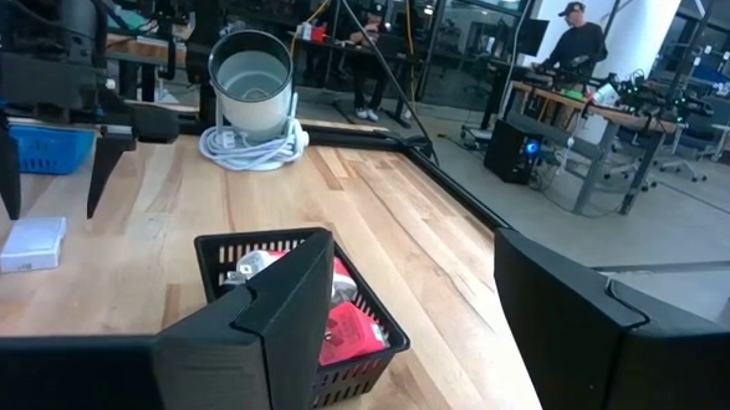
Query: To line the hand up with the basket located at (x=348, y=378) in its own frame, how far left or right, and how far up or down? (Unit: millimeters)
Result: 33 left; 147 down
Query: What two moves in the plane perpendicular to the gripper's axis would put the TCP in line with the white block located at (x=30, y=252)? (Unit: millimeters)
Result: 294 left; 107 down
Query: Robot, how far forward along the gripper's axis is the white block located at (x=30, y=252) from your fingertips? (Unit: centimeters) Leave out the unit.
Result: 18.4
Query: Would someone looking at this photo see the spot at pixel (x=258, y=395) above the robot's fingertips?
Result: no
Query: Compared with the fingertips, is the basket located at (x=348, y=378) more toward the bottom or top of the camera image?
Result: bottom
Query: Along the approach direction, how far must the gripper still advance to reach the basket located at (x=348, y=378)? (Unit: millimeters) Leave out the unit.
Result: 99
